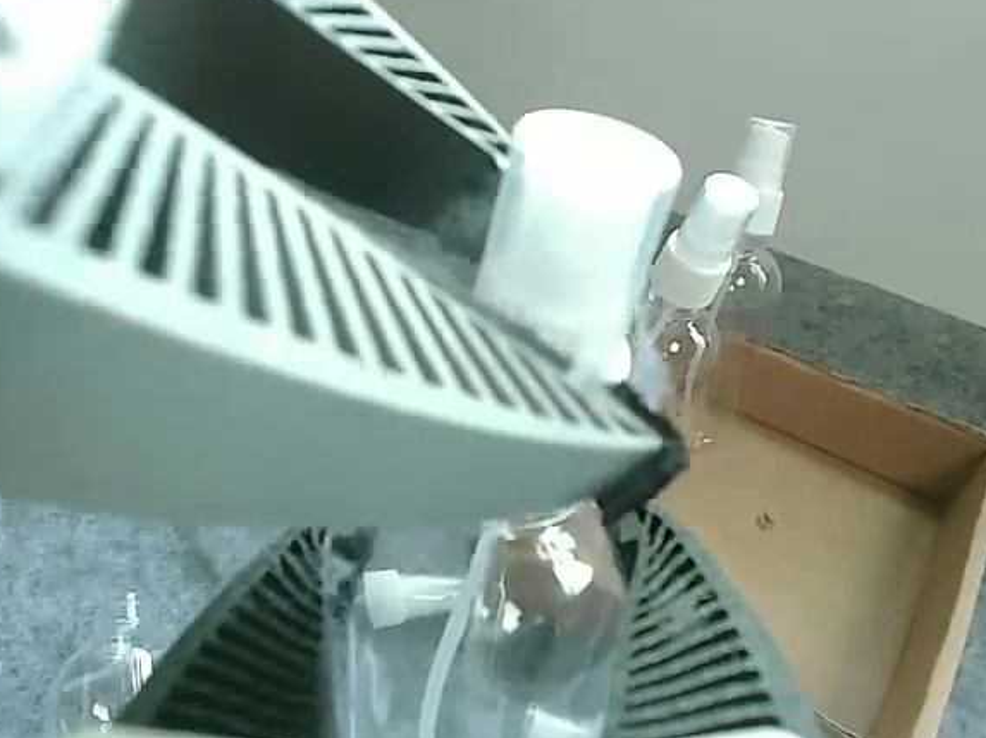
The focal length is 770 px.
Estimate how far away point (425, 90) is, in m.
0.091
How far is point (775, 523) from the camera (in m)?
0.322
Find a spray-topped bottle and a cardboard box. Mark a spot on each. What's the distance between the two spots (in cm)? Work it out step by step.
Spray-topped bottle: at (747, 296), depth ≈ 30.7 cm
Cardboard box: at (844, 499), depth ≈ 33.5 cm
Difference in the image plane ≈ 9.9 cm
Depth difference = 33.5 - 30.7 = 2.8 cm
Straight-line distance = √(difference in the image plane² + depth difference²) = √(9.9² + 2.8²) = 10.3 cm
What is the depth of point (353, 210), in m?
0.101
